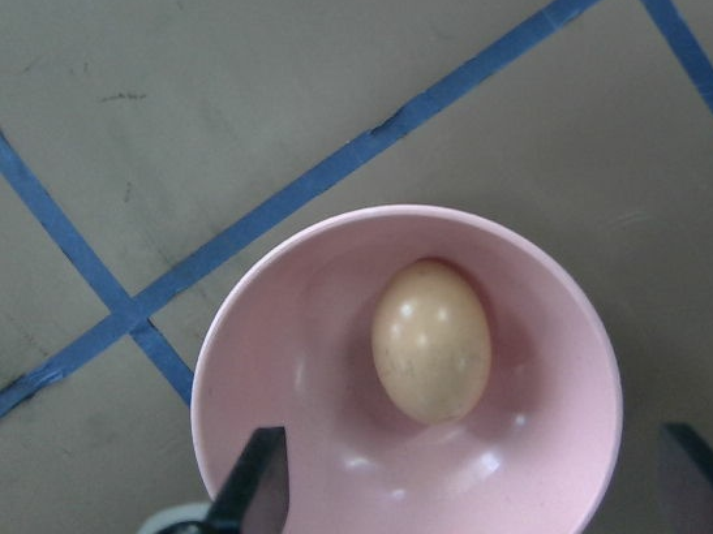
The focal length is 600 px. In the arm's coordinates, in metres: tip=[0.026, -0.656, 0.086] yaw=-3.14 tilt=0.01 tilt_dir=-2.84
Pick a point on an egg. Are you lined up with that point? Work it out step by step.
Egg: at (430, 332)
Where the gripper would land: (455, 376)
Error right in the image ≈ -0.009 m
Error up in the image ≈ 0.015 m
Image right, in the arm's axes = (cos(yaw), sin(yaw)) = (cos(-3.14), sin(-3.14)) = (-1.000, -0.002)
Image up, in the arm's axes = (-sin(yaw), cos(yaw)) = (0.002, -1.000)
Move = error right × image right + error up × image up = -0.009 × (-1.000, -0.002) + 0.015 × (0.002, -1.000) = (0.009, -0.015) m
Goal = tip + move = (0.026, -0.656) + (0.009, -0.015) = (0.035, -0.671) m
Distance to move = √(0.009² + (-0.015)²) = 0.017 m
Lined up (within 0.02 m)? 0.017 < 0.02, so yes
